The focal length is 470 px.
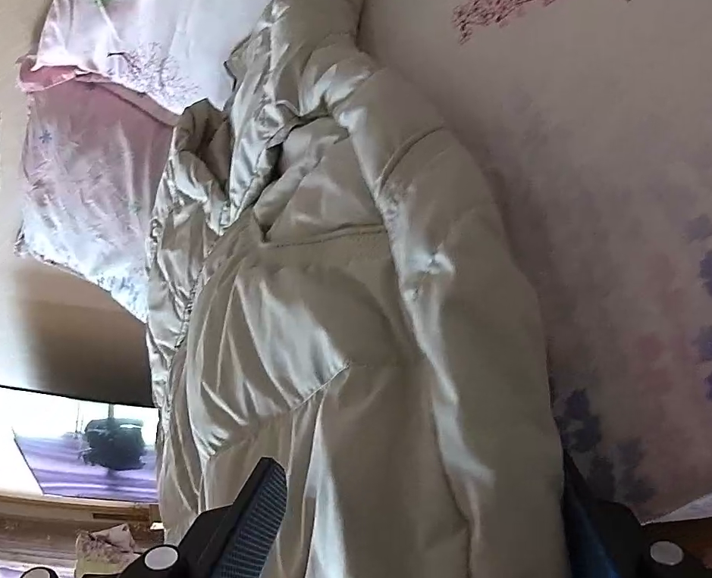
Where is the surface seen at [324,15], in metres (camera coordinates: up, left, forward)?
(0.168, 0.024, 0.252)

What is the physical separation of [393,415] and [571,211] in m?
0.08

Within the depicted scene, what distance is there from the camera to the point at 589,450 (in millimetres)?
104

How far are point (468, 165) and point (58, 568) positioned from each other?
11.832 ft

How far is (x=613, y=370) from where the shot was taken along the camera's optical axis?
0.10 m

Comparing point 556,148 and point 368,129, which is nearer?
point 556,148

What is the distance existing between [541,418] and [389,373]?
0.145ft

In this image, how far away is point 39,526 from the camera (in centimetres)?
262.5

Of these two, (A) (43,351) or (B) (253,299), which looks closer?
(B) (253,299)

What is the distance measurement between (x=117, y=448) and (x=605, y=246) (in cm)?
311.7

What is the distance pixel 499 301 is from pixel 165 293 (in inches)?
15.02

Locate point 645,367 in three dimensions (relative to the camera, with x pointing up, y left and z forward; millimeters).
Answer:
(-18, -69, 95)

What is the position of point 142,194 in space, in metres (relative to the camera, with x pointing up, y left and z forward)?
(0.145, 0.315, 0.631)

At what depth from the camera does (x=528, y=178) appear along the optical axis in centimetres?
14.3

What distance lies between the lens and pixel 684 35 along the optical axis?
9.5cm

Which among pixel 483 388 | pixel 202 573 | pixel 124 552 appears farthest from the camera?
pixel 124 552

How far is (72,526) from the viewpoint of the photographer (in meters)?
2.75

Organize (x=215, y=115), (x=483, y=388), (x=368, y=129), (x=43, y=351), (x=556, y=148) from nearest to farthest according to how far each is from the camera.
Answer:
(x=483, y=388)
(x=556, y=148)
(x=368, y=129)
(x=215, y=115)
(x=43, y=351)

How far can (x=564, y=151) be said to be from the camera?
0.13 metres

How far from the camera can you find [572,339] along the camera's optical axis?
0.12 m

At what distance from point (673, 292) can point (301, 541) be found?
131 millimetres

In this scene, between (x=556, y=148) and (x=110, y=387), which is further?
(x=110, y=387)

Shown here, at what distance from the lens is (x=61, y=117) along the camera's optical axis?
56.1 cm
